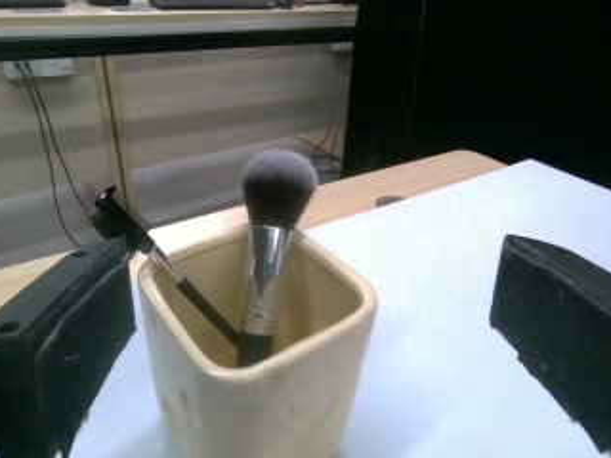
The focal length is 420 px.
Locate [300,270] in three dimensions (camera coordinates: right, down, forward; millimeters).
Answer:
(-3, 21, 209)

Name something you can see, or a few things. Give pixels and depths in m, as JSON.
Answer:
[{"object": "powder brush", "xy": [275, 237], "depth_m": 0.193}, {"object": "cup", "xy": [258, 380], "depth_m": 0.135}, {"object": "thin black brush", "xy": [153, 252], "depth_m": 0.172}]

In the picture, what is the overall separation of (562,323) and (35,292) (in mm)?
95

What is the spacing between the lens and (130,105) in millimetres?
1272

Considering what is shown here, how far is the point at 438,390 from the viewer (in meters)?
0.27

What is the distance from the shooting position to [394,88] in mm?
1392

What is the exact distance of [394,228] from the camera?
0.43m

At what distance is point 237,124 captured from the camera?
157.1cm

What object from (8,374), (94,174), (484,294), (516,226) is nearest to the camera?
(8,374)

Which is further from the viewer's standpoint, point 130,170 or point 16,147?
point 130,170

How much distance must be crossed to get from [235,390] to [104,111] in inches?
51.15

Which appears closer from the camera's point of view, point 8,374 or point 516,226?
point 8,374

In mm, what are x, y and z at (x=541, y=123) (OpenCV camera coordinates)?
(600, -271, 1106)

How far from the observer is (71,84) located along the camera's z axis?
1.12 m

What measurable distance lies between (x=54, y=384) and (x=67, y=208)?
1448 mm

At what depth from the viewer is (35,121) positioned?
109.4 centimetres

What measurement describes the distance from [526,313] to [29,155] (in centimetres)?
135.2

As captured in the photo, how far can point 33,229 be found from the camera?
4.185 ft
